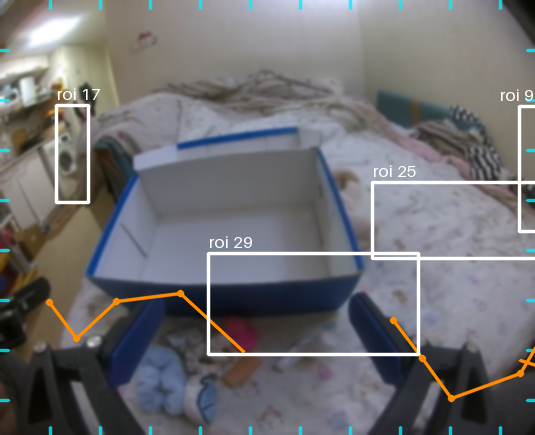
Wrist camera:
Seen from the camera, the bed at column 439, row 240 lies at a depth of 356 millimetres.
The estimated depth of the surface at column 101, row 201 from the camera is 841 millimetres.
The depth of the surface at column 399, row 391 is 43 millimetres.
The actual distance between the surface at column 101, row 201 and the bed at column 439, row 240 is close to 1251 millimetres.
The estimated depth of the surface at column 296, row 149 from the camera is 352 millimetres.
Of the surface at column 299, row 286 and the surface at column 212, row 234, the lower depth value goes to the surface at column 299, row 286.
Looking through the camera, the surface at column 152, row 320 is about 88 millimetres away.
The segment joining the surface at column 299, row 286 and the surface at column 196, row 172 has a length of 271 millimetres.
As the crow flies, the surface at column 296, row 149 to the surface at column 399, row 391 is 350 millimetres.
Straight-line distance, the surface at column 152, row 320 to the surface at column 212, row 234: 312 millimetres.
